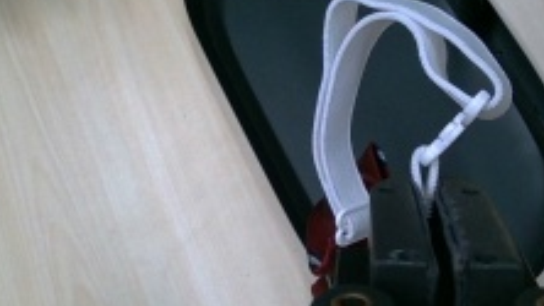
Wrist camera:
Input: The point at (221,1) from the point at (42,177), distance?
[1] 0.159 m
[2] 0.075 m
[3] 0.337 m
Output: 1
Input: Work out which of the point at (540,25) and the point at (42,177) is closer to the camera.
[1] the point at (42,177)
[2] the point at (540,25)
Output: 2
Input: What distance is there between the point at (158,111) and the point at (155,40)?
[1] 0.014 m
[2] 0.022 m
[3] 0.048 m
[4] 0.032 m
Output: 3
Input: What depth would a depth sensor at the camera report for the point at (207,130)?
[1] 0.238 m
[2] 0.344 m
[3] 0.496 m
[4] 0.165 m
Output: 2
